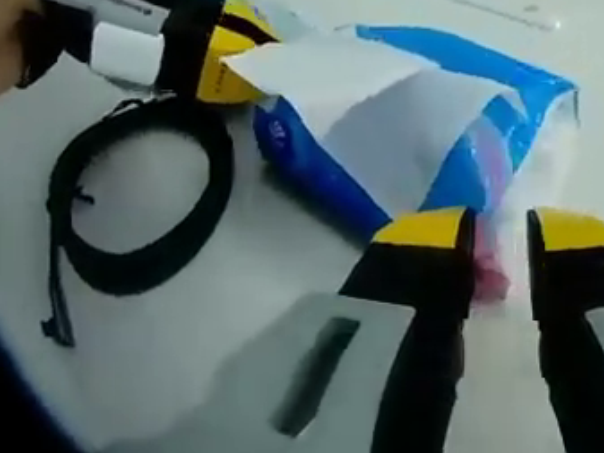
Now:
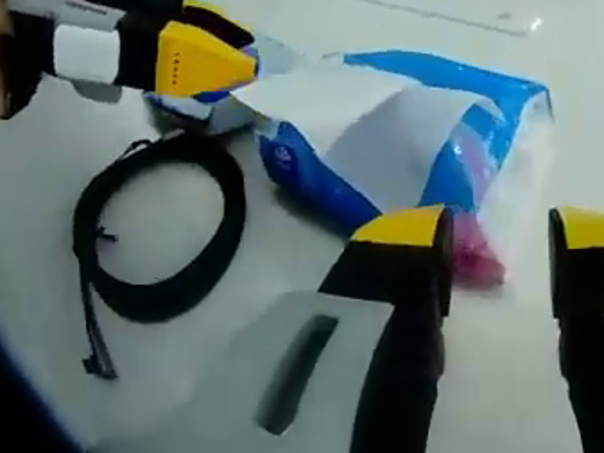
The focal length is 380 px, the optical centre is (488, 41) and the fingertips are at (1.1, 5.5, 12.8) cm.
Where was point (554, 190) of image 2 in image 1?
[572, 194]
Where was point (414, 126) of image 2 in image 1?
[429, 114]
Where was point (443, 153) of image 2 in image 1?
[457, 147]
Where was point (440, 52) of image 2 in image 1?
[465, 34]
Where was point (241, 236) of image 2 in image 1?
[223, 212]
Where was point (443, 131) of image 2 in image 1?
[460, 122]
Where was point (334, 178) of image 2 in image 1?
[329, 162]
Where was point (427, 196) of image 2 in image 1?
[435, 192]
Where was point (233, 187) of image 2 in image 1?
[221, 159]
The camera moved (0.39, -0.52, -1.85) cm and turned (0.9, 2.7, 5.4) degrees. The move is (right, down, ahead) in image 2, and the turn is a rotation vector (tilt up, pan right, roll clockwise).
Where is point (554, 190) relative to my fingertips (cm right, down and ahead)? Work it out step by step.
Match in image 1: (572, 194)
Lens distortion: too large to triangulate
Estimated depth ≈ 20.8 cm
Right of the camera ≈ 3.9 cm
Down from the camera ≈ 8.8 cm
Offset = (right, down, depth) - fingertips = (3.9, 8.8, 20.8) - (1.1, 5.5, 12.8) = (2.8, 3.3, 8.0) cm
Would the fingertips close on that exact spot? no
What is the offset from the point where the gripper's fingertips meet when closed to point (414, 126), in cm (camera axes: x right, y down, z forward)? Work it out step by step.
Match in image 1: (429, 114)
Lens distortion: small
With the camera's turn undone = (429, 114) rotated by (-0.9, -2.7, -5.4) degrees = (418, 127)
Shift in x = 418 - 414 = 4 px, too small to triangulate
Estimated depth ≈ 15.1 cm
Right of the camera = (x - centre x) * depth / focal length = (414 - 488) * 15.1 / 380 = -2.9 cm
Down from the camera = (y - centre y) * depth / focal length = (126 - 41) * 15.1 / 380 = 3.4 cm
Offset = (right, down, depth) - fingertips = (-2.9, 3.4, 15.1) - (1.1, 5.5, 12.8) = (-4.0, -2.1, 2.3) cm
Would the fingertips close on that exact spot? no
